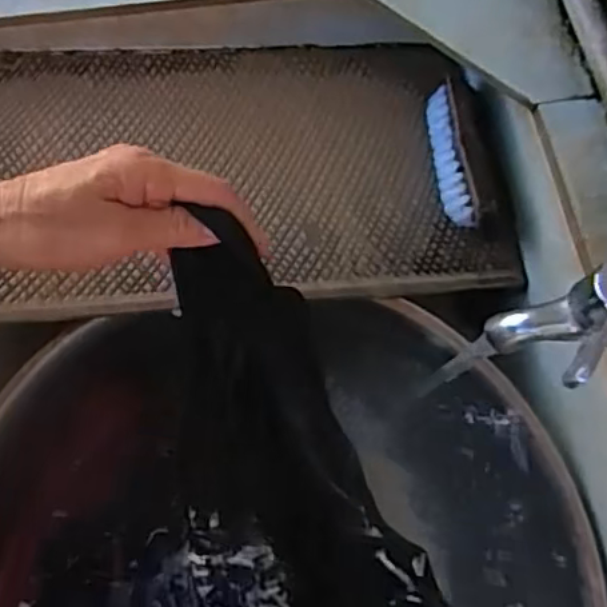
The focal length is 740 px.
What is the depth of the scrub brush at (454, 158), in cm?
53.3
